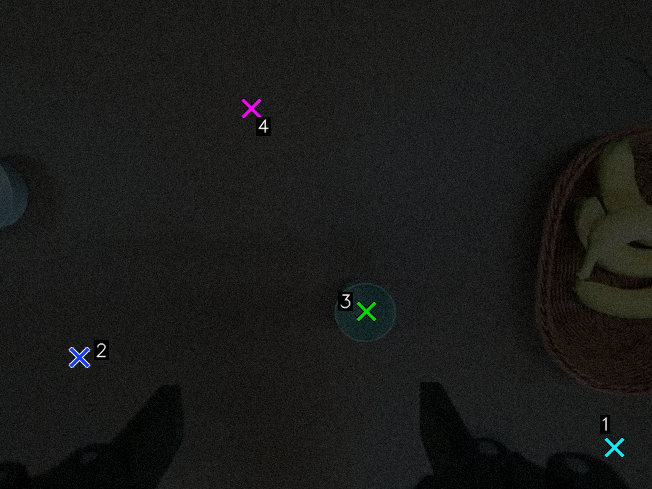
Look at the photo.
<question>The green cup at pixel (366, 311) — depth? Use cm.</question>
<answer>Approx. 57.0 cm</answer>
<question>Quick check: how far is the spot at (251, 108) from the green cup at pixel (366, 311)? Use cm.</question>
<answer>Approx. 32.7 cm</answer>
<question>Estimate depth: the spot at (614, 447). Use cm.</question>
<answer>Approx. 60.0 cm</answer>
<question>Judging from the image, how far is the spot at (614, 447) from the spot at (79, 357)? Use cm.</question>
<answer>Approx. 82.0 cm</answer>
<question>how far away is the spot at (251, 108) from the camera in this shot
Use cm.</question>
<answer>Approx. 56.6 cm</answer>
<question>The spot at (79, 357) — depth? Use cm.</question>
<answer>Approx. 61.4 cm</answer>
